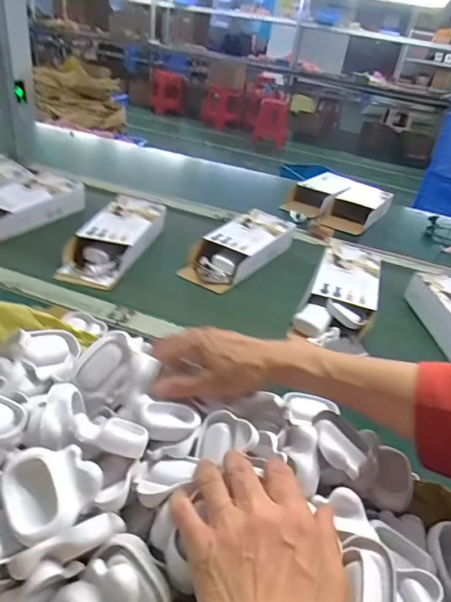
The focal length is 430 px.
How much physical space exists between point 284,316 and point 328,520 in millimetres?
514

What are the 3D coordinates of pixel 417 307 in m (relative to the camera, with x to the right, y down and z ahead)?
(0.315, 0.011, 0.708)

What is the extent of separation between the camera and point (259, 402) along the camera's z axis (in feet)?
1.433

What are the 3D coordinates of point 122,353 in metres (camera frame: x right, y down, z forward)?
(-0.101, 0.052, 0.424)

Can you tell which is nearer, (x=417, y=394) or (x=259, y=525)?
(x=259, y=525)

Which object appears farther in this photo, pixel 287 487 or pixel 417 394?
pixel 417 394

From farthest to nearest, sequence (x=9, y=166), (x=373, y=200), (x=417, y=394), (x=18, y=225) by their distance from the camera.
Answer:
(x=373, y=200)
(x=9, y=166)
(x=18, y=225)
(x=417, y=394)

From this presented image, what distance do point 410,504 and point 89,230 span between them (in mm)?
589

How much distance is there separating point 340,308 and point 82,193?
58.1cm

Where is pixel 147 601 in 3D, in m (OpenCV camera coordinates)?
(-0.050, 0.191, 0.274)

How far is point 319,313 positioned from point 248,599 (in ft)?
1.438

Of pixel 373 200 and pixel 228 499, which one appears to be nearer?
pixel 228 499

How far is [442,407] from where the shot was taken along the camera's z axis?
34.5 cm

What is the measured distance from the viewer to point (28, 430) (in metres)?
0.362

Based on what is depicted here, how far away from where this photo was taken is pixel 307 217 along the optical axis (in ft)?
3.213

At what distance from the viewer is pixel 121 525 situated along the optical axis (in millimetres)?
323

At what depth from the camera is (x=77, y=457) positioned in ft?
1.023

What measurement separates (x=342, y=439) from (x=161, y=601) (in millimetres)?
190

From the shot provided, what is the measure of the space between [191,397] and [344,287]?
1.127 feet

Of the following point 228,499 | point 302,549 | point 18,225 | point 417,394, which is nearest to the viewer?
point 302,549

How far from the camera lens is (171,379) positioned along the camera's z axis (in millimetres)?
419

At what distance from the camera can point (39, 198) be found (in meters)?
0.797

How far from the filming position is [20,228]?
0.782 meters
